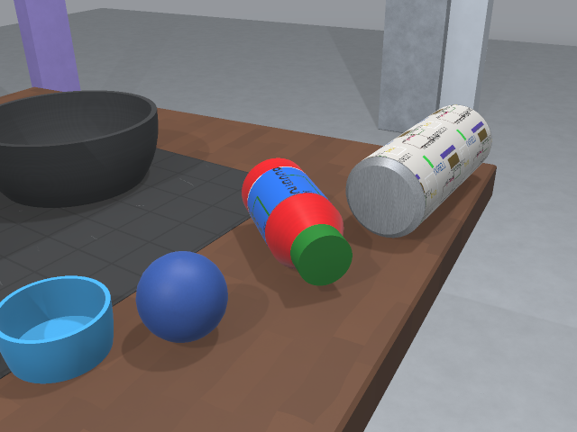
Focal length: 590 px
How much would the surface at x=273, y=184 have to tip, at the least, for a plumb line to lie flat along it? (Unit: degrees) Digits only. 63
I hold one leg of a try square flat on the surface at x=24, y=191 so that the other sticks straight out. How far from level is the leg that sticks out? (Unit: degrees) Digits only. 22
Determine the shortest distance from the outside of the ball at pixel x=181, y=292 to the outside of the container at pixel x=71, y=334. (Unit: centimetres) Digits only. 1.1
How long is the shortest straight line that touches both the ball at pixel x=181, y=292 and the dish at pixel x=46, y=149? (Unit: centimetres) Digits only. 13.5
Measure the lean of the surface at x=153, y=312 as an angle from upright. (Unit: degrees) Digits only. 12
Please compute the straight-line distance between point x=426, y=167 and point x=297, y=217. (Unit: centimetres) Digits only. 9.3
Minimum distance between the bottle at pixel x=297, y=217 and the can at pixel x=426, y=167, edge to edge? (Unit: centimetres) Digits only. 1.8
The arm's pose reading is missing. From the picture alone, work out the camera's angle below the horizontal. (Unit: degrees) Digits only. 27
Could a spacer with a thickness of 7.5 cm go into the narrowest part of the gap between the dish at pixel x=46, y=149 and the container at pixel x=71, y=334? yes
